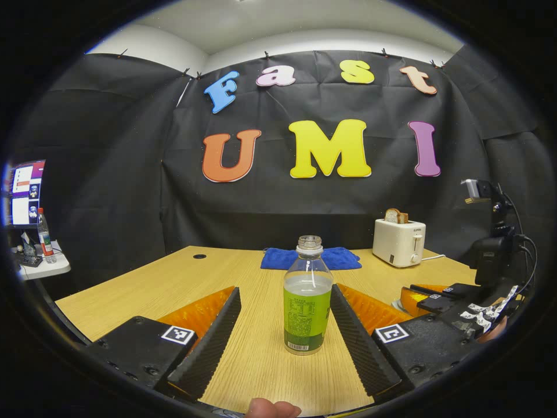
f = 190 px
From where the picture was taken, pixel (343, 114) is about 73 centimetres away.
From where the picture was taken, pixel (404, 191) is about 69 centimetres away.
Measured point to point, the wooden table at (156, 284) and pixel (387, 265) are 71 centimetres apart.
The camera sees the wooden table at (156, 284) at a depth of 38 centimetres.
Measured point to point, pixel (292, 210) and pixel (277, 325) are 55 centimetres apart.
Seen from the camera, of pixel (277, 325) and pixel (373, 134) the further one is pixel (373, 134).
